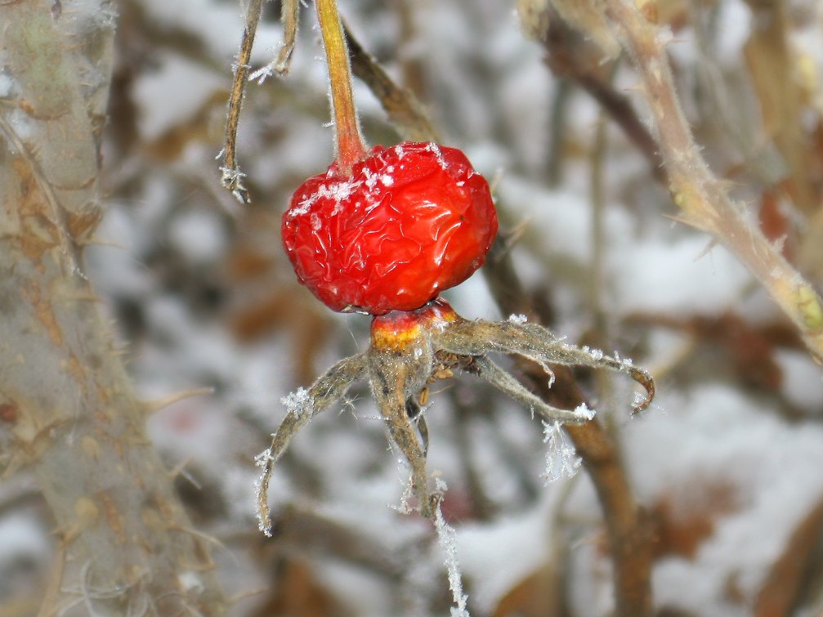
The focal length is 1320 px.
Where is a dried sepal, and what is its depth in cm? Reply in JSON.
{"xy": [535, 348], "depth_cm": 12.9}
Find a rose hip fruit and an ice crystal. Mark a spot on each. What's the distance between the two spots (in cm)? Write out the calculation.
Rose hip fruit: at (390, 227), depth ≈ 13.2 cm
Ice crystal: at (453, 568), depth ≈ 12.9 cm
Gap in the image plane ≈ 3.4 cm
Depth gap = 13.2 - 12.9 = 0.3 cm
Distance = √(gap in the image plane² + depth gap²) = √(3.4² + 0.3²) = 3.4 cm
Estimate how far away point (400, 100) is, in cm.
14.6
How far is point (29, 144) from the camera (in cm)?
14.3
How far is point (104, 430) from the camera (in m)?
0.163
